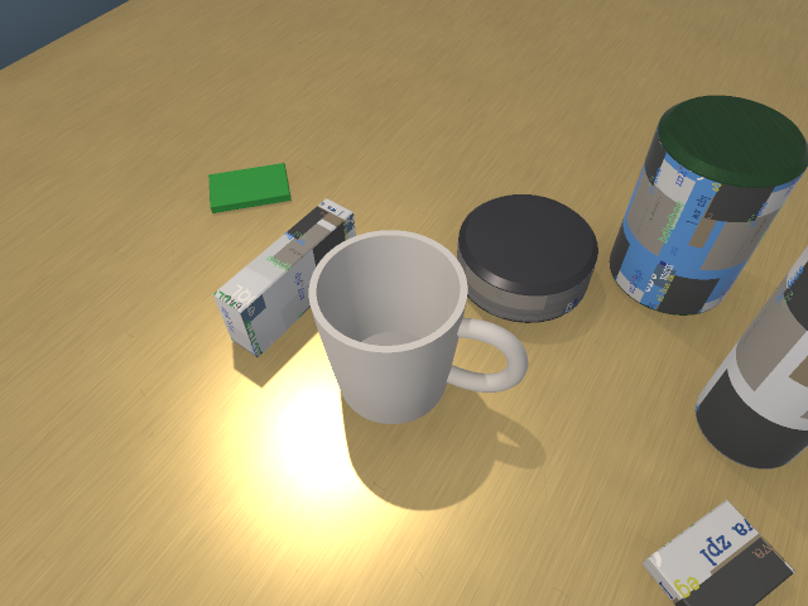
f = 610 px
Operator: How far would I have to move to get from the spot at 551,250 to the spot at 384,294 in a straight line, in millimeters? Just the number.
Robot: 104
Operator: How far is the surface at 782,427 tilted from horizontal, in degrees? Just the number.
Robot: 90
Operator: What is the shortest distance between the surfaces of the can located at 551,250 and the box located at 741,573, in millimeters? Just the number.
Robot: 131
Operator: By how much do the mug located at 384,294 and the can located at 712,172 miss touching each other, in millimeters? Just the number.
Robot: 109
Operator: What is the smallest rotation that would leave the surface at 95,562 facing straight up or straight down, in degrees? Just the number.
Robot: 0
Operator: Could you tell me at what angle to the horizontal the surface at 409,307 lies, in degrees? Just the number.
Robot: 85
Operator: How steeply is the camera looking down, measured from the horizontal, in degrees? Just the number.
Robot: 52
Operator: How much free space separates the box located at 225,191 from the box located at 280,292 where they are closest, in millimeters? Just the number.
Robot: 59
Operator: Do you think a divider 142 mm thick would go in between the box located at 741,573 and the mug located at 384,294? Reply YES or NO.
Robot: NO.
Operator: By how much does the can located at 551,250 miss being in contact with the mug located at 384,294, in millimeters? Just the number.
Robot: 36
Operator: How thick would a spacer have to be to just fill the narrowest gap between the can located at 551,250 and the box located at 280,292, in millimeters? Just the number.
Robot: 65
